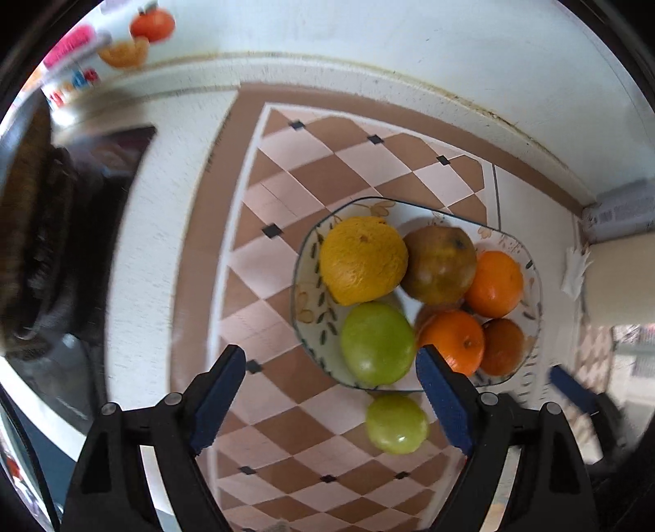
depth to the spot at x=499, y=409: 6.1cm
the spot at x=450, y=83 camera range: 19.1cm
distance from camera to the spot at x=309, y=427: 20.1cm
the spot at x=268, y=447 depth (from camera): 19.4cm
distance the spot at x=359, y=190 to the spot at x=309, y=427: 22.5cm
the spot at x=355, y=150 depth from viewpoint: 22.8cm
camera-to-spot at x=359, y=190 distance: 22.5cm
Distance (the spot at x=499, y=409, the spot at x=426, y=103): 29.8cm
